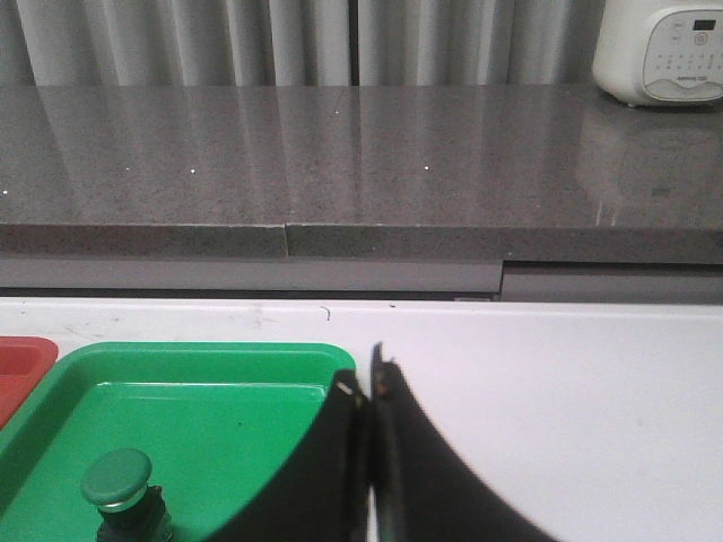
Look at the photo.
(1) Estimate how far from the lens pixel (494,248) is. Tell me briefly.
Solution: 0.556 m or so.
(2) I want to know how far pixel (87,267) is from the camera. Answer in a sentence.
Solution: Its depth is about 0.611 m.
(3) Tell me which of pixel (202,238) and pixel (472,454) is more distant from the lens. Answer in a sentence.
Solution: Pixel (202,238) is further.
